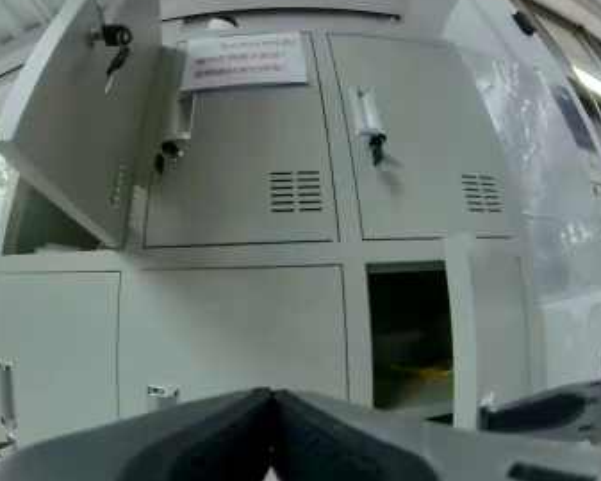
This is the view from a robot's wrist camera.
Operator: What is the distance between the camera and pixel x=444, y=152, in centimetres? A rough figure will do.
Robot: Estimated at 40 cm.
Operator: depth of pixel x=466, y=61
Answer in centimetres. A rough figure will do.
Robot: Around 58 cm.
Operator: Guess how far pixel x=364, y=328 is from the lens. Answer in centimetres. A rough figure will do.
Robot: 32 cm.
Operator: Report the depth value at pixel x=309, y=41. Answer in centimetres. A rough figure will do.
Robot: Roughly 45 cm from the viewpoint.
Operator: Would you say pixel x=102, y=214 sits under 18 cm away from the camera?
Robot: No
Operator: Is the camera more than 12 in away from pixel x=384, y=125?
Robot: Yes
